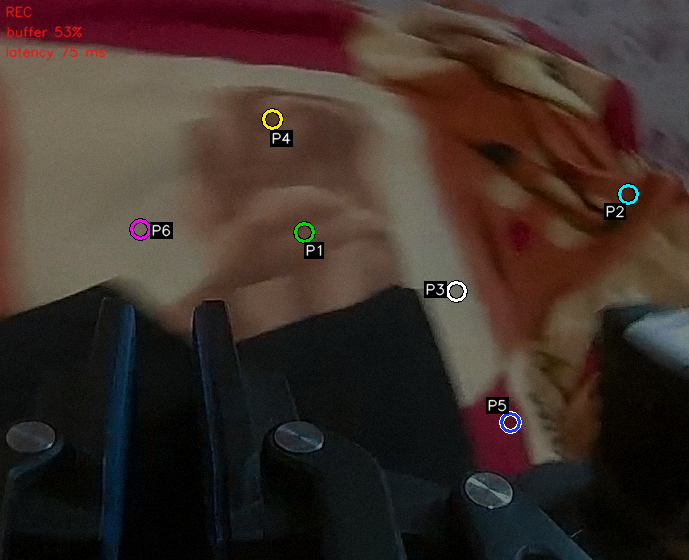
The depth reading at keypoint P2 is 50 centimeters.
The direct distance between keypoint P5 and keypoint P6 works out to 28 centimeters.
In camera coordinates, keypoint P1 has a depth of 31 centimeters.
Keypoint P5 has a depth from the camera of 40 centimeters.
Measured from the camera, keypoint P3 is 41 centimeters away.
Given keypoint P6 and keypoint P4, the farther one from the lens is keypoint P4.
